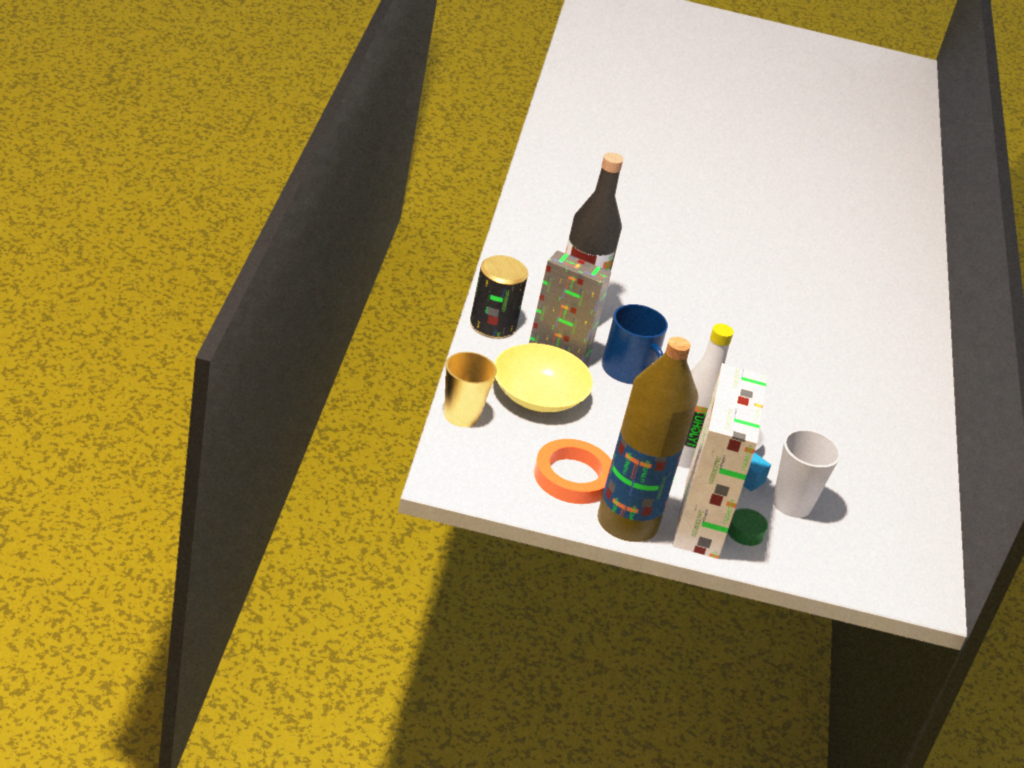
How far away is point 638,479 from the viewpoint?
2460 millimetres

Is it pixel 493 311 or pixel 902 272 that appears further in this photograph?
pixel 902 272

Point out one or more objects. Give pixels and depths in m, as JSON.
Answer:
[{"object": "box", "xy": [721, 461], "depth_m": 2.433}, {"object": "cup", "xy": [467, 387], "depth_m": 2.600}]

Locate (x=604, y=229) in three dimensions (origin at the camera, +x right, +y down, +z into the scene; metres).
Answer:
(0.139, -0.232, 2.774)

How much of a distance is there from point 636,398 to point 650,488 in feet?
0.454

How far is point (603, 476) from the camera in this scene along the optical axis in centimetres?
258.9

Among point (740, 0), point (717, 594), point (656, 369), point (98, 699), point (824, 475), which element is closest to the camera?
point (656, 369)

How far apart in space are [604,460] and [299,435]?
40.20 inches

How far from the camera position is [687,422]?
2417 mm

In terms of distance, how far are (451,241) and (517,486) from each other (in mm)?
1815

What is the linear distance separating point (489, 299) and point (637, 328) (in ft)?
0.776

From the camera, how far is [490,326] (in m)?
2.824

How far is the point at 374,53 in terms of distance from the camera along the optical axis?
324.7 centimetres

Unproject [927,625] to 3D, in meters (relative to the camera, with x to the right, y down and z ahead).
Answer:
(0.564, 0.328, 2.501)

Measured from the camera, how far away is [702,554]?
2532 mm

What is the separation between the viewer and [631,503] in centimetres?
248.6

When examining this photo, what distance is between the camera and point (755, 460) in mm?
2660

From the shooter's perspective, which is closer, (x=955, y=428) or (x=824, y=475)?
(x=824, y=475)
